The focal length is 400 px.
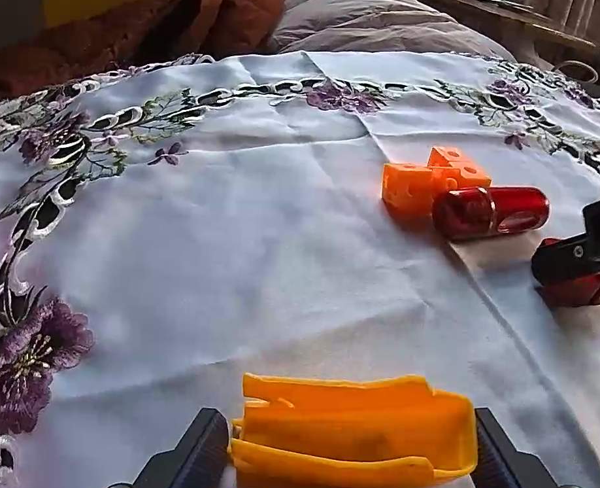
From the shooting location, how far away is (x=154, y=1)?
0.571 meters

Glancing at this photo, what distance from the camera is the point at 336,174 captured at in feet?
0.753

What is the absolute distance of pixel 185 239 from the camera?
18.3 cm

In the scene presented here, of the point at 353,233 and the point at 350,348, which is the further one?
the point at 353,233

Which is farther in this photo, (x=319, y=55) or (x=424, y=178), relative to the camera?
(x=319, y=55)

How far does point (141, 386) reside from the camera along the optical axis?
0.127 metres

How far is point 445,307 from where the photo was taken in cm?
16.1

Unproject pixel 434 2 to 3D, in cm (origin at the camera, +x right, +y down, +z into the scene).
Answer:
(32.6, -65.0, 87.8)

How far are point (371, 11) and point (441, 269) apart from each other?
1.743 feet

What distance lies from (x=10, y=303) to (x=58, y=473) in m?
0.087

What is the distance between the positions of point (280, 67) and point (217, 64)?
0.063 meters

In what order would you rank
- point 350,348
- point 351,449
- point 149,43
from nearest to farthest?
point 351,449 → point 350,348 → point 149,43

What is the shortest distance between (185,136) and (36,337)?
0.162m

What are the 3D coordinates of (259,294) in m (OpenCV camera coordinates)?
(-0.017, 0.020, 0.162)

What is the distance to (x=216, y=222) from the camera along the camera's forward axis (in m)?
0.193

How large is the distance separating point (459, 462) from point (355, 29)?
58.7cm

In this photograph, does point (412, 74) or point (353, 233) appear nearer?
point (353, 233)

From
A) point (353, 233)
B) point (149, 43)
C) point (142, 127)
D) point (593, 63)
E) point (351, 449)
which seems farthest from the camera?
point (593, 63)

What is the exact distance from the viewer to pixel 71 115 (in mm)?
293

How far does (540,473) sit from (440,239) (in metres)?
0.138

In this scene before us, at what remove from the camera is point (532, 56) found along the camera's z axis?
0.881 metres

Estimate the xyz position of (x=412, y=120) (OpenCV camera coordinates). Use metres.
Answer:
(0.084, -0.098, 0.294)

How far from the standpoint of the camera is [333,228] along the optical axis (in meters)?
0.194
